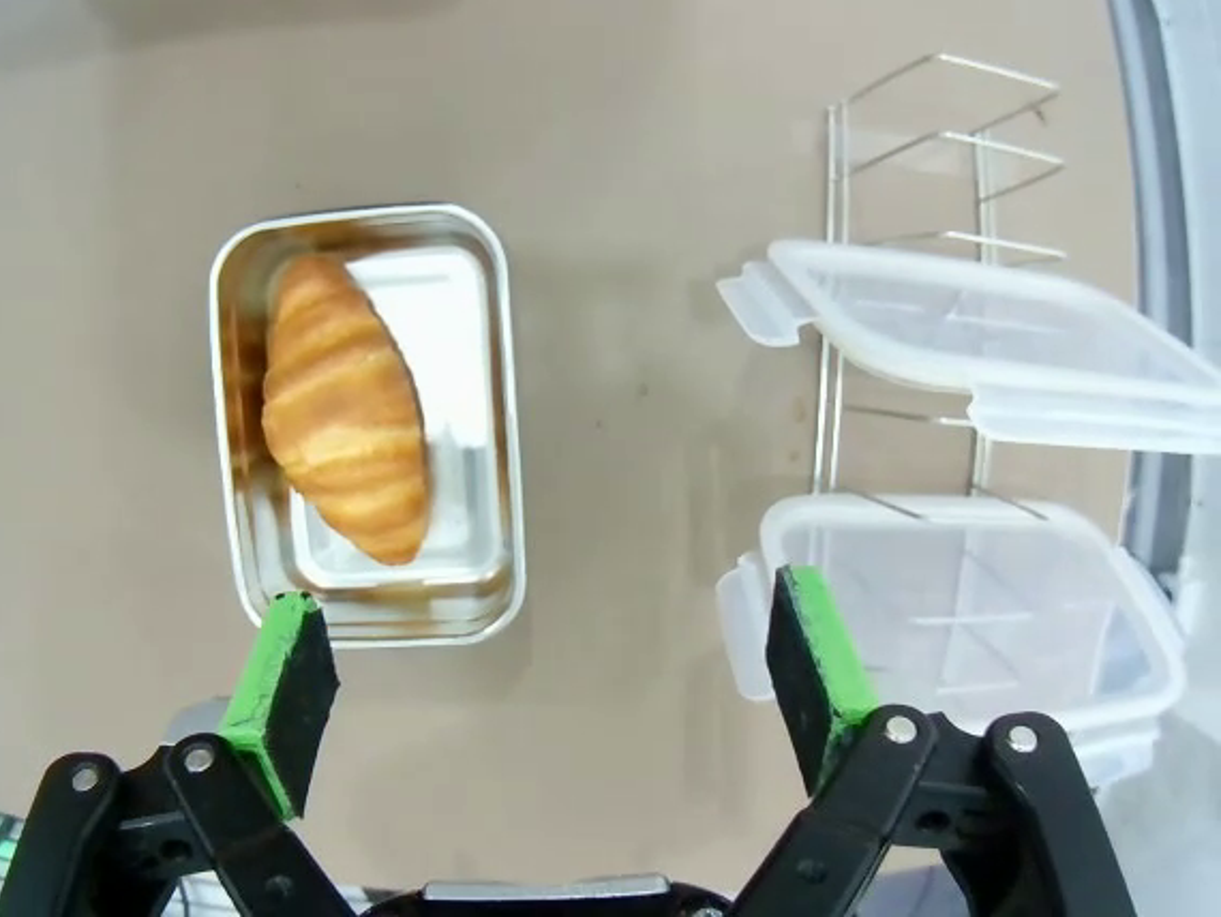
For an arm entering from the left edge of the camera's view, which of the lid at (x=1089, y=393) or the croissant is first in line? -> the croissant
If the lid and the croissant were lined up directly in front of the lens without changing how far each is from it, which would stay fully visible, the croissant or the lid? -> the lid
Going left to right through the image, is the lid the first of the lid and the croissant you would count? -> no
Would the croissant need a longer hook than the lid to pull it in to the camera? -> yes
